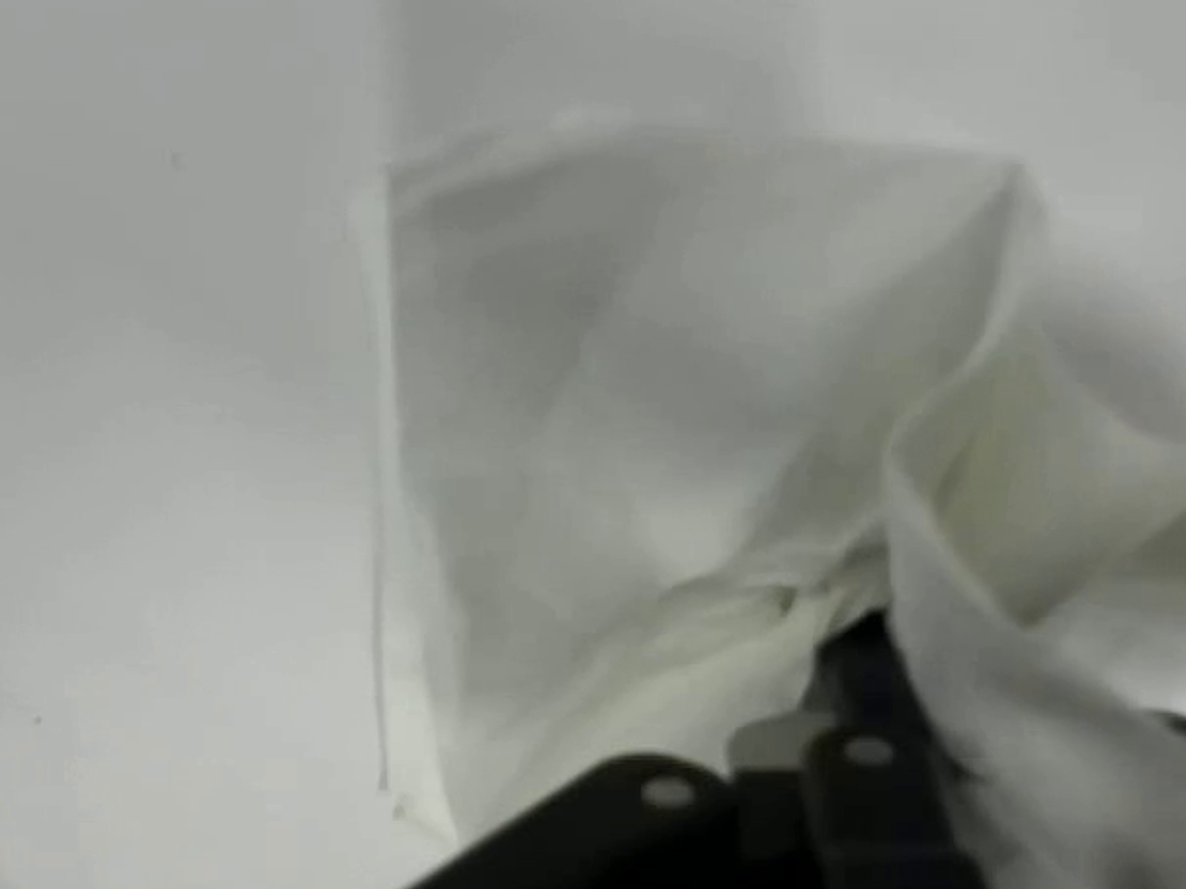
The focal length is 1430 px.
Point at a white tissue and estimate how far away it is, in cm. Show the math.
Location: (741, 426)
Edges: (385, 400), (1180, 626)
Span in pixels = sqrt((1180 - 385)^2 + (626 - 400)^2) = 826 px
Physical span: about 10.0 cm
Distance from the camera = focal length * physical span / span in pixels = 1430 * 10.0 / 826 = 17.3 cm
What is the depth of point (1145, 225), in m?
0.147
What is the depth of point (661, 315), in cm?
16.5
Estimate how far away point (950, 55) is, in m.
0.143
